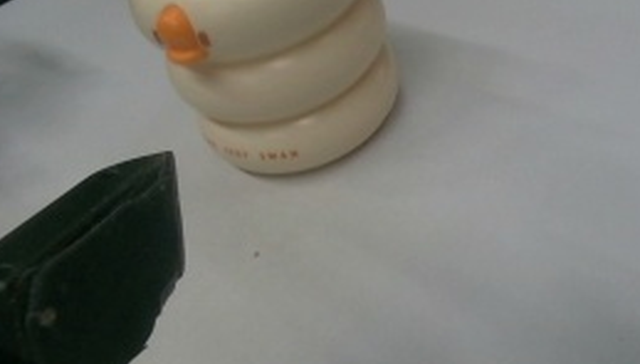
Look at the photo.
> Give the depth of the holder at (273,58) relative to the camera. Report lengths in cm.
20.8 cm or so.
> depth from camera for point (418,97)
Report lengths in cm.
27.1 cm.
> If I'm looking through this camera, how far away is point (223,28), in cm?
It's about 19.5 cm away.
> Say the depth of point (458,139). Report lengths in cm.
I'd estimate 24.3 cm.
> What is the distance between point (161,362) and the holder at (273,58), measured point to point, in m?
roughly 0.121 m
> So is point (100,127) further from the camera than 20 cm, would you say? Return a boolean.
True
